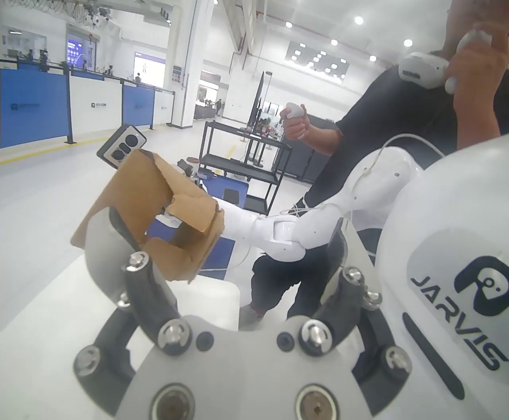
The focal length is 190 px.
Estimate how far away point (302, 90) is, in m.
6.128
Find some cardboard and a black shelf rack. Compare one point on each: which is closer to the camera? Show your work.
Cardboard: pixel (145, 185), depth ≈ 13.8 cm
Black shelf rack: pixel (257, 205), depth ≈ 211.6 cm
Depths: 13.8 < 211.6
Closer: cardboard
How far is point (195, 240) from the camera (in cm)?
16.0
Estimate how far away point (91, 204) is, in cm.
194.6
